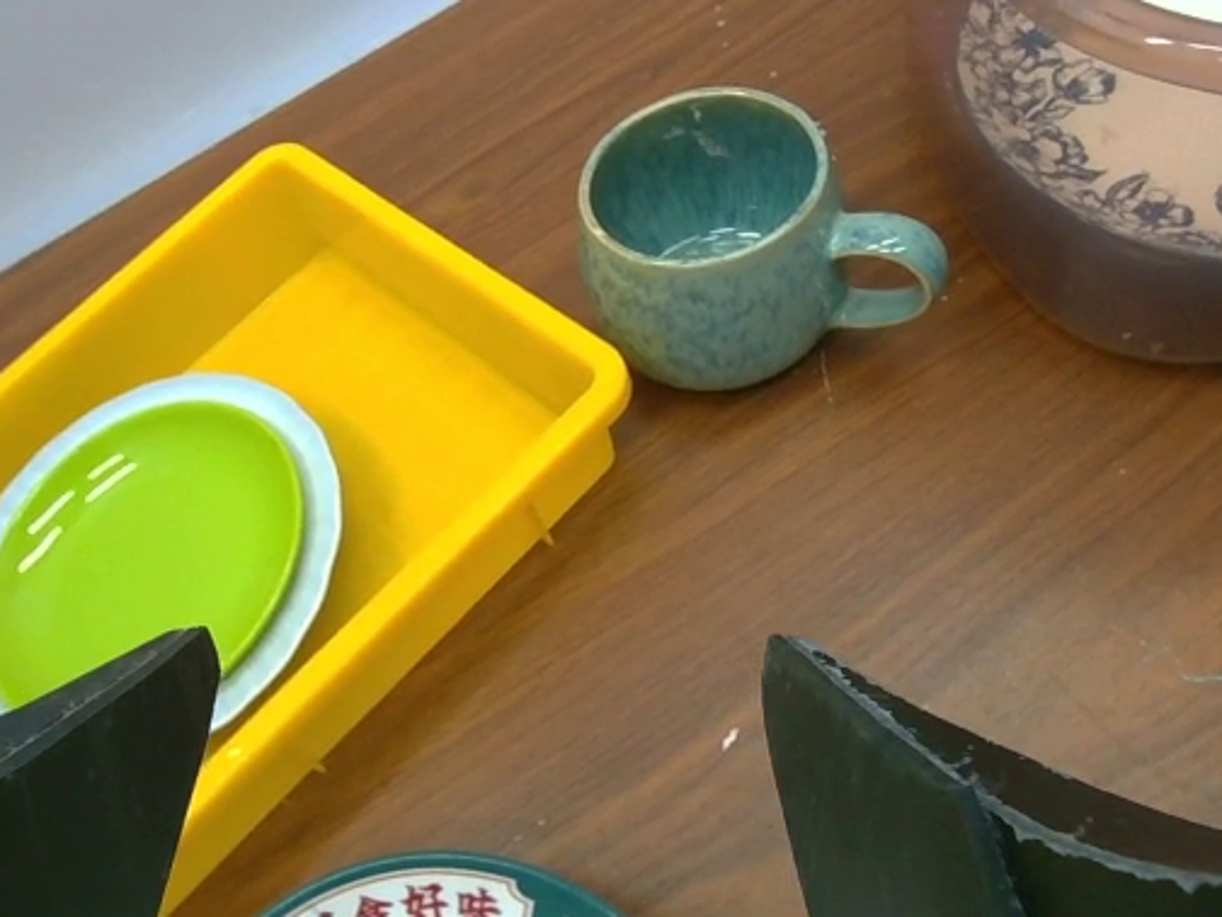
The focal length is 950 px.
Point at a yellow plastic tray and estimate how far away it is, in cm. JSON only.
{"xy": [464, 403], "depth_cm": 43.1}
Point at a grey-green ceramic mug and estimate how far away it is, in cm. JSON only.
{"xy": [718, 229], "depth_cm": 41.5}
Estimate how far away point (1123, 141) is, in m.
0.271
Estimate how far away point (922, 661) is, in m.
0.329
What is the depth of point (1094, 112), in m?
0.271
